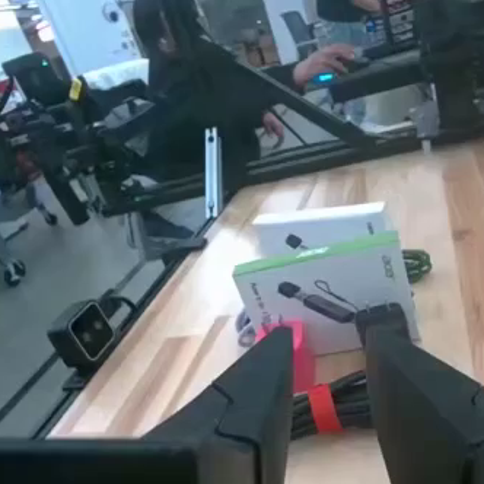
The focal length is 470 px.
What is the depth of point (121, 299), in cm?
50.6
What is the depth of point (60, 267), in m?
2.75
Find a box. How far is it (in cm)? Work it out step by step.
Position in the image: (308, 286)
Opposite edges: (250, 319), (408, 284)
Size in pixels = √((408 - 250)² + (319 - 284)²) = 162 px
Real size ≈ 11.3 cm
Depth = focal length · real size / size in pixels = 470 · 11.3 / 162 = 32.8 cm
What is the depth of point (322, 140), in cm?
83.0
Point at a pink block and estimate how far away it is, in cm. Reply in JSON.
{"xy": [305, 368], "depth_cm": 32.1}
